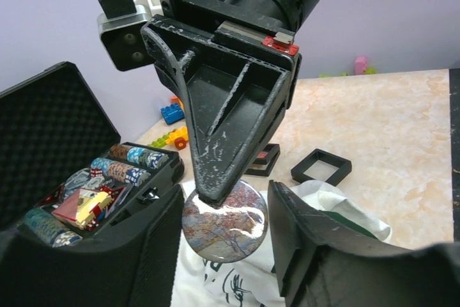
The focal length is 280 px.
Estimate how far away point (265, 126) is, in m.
0.155
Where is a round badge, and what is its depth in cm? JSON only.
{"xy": [225, 229], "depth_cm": 13.0}
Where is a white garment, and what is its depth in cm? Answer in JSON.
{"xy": [218, 283], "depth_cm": 31.2}
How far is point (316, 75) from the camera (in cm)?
81.2
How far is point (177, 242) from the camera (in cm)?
13.4
